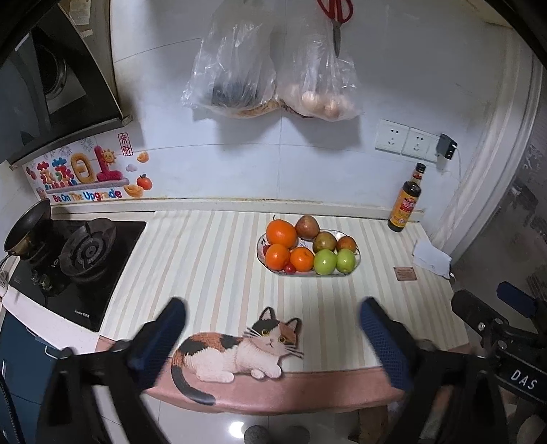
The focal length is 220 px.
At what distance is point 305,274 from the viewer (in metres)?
0.550

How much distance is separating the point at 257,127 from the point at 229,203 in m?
0.273

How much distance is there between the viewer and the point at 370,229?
694 mm

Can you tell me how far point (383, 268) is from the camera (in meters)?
0.577

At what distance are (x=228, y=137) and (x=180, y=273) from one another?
39.2 cm

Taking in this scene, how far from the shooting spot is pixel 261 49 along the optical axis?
0.343 m

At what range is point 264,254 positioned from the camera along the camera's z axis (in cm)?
58.1

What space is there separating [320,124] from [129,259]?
671 mm

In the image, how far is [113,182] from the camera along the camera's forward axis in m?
0.658

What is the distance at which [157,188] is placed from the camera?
68.7cm

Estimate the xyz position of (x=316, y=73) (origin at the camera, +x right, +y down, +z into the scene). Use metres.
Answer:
(0.084, -0.292, 0.357)

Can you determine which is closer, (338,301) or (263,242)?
(338,301)

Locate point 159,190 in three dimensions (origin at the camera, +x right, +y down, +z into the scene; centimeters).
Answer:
(-39.2, -11.4, 69.1)

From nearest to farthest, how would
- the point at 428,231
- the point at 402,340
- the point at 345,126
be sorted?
the point at 402,340
the point at 345,126
the point at 428,231

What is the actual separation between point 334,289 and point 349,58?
544 mm

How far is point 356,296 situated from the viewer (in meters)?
0.513

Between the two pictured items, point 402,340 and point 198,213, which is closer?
point 402,340
